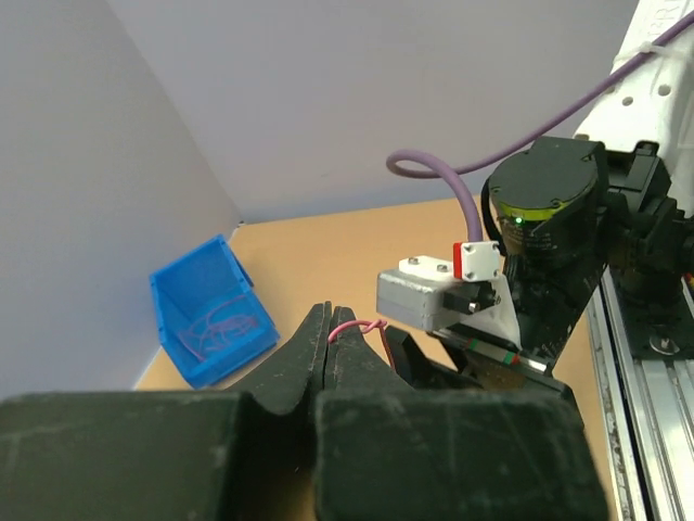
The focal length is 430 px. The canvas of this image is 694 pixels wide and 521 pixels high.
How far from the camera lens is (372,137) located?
81.3 centimetres

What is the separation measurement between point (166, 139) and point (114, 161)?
0.140 metres

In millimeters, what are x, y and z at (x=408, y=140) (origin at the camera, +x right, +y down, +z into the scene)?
(110, -238, 801)

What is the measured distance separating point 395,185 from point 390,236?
131 millimetres

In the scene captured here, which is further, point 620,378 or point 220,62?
point 220,62

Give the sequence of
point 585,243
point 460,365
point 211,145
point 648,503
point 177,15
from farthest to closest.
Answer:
point 211,145
point 177,15
point 648,503
point 460,365
point 585,243

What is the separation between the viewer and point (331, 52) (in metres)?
0.721

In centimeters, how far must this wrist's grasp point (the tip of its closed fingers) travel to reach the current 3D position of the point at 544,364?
14.0

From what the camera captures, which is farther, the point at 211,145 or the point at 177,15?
the point at 211,145

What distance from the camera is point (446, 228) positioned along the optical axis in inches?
30.35

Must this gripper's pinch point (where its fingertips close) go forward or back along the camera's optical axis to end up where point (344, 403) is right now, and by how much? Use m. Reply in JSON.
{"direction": "back", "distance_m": 0.115}

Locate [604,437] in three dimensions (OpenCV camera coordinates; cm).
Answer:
(26.7, 18.0, 44.1)

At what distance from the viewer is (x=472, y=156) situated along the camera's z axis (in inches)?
31.16

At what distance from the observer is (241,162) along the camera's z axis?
932 millimetres

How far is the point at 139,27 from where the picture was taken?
76.8cm

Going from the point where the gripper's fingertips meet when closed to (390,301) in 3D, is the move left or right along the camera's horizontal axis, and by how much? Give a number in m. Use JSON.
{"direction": "right", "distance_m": 0.027}

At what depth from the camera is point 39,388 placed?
601 mm

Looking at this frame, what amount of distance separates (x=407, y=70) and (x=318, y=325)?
69.4 cm

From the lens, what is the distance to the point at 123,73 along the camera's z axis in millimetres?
760

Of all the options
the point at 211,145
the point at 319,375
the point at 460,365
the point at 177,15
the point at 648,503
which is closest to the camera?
the point at 319,375

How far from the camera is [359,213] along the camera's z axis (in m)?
0.899

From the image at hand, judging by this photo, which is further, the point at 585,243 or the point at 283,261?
the point at 283,261

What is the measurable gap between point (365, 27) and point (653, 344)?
608 mm

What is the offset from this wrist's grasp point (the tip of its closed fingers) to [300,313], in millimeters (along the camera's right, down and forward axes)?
(-79, 64, 584)

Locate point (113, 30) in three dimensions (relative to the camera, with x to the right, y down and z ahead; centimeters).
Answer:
(-42.1, -41.9, 74.6)

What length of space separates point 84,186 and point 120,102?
0.179 metres

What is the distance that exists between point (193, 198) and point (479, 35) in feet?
2.072
